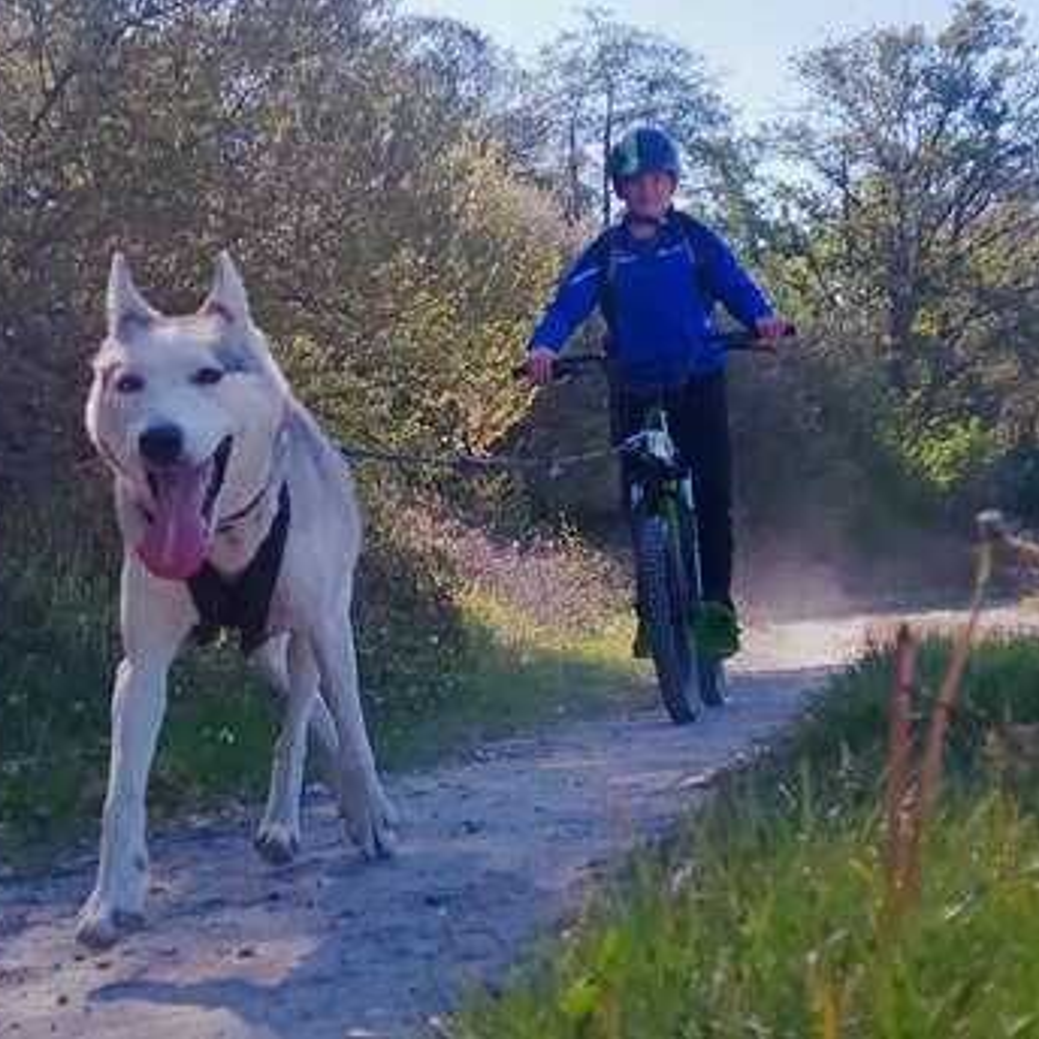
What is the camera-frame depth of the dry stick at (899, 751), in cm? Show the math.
Edges: (903, 623), (891, 915)
Real size across the view ≈ 33.4 cm
Size in pixels = √((903 - 891)² + (915 - 623)²) = 292 px
Focal length ≈ 1850 px
Distance from the camera = focal length · real size / size in pixels = 1850 · 33.4 / 292 = 211.6 cm
